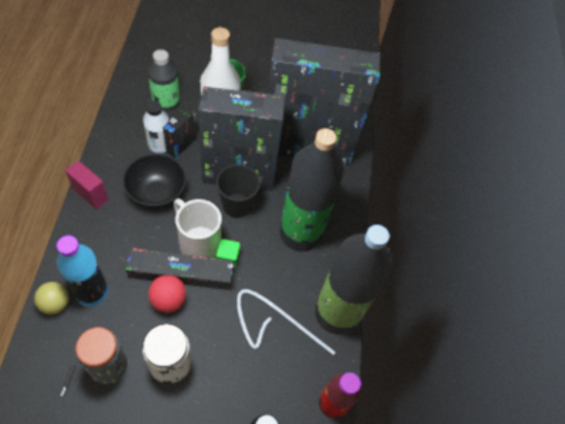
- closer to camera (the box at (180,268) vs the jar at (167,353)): jar
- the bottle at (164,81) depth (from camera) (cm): 118.0
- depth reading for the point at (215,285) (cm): 103.7
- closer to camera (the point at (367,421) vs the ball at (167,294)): ball at (167,294)
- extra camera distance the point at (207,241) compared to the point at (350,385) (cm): 17.2
